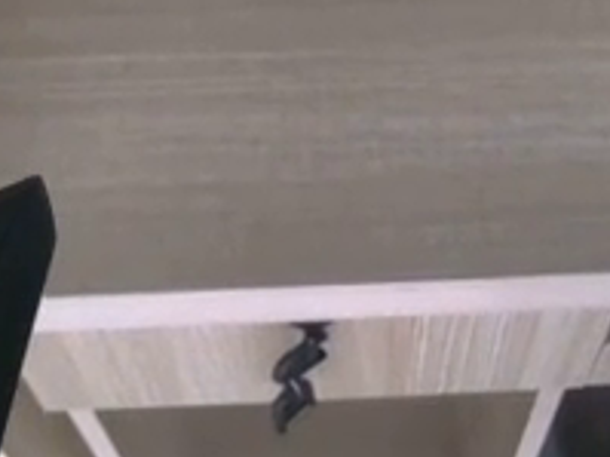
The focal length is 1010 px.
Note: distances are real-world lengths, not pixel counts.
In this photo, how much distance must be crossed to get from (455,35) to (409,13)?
0.026m

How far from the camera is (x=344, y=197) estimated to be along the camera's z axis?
43.3 cm

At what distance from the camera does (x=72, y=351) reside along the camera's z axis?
0.474m

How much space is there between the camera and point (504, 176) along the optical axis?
437 millimetres

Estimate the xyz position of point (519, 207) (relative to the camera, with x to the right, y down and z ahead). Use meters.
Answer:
(0.089, -0.008, 0.428)

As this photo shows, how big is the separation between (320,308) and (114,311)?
0.271ft

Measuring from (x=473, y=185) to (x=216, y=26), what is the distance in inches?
5.88

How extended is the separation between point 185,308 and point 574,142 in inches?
7.20

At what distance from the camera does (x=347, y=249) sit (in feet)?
1.371

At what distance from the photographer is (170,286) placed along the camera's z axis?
1.347 feet

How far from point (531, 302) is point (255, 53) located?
173 millimetres

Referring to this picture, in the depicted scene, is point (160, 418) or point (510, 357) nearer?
point (510, 357)

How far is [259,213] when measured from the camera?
1.410 ft

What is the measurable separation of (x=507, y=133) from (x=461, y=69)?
42 millimetres

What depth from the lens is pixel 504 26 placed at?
1.604ft

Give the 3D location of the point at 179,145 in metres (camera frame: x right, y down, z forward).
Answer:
(-0.056, -0.035, 0.451)

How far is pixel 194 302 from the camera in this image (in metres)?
0.413

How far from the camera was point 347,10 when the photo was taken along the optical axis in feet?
1.630

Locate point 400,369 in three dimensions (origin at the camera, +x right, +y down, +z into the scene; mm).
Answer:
(46, 71, 504)
